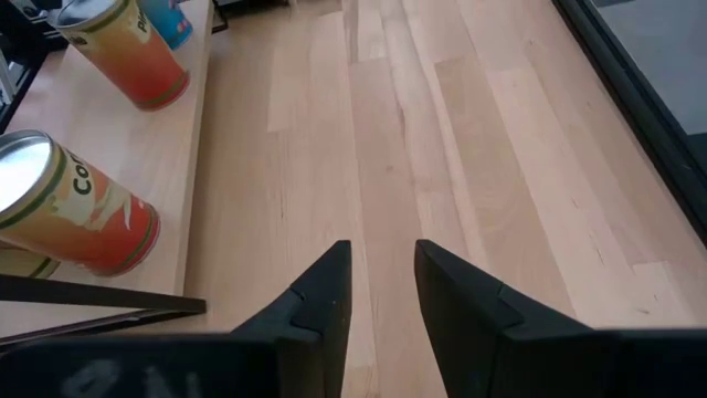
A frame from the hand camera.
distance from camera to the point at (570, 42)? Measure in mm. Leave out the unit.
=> 367
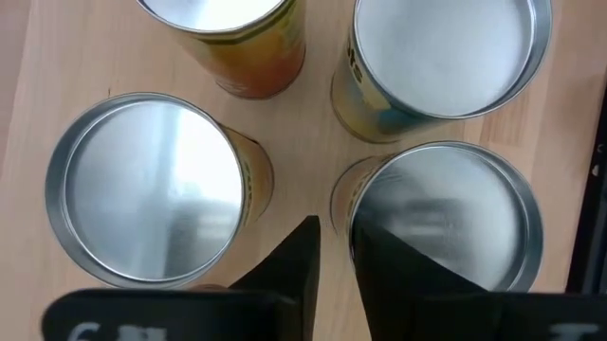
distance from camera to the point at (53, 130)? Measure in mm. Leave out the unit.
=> 244
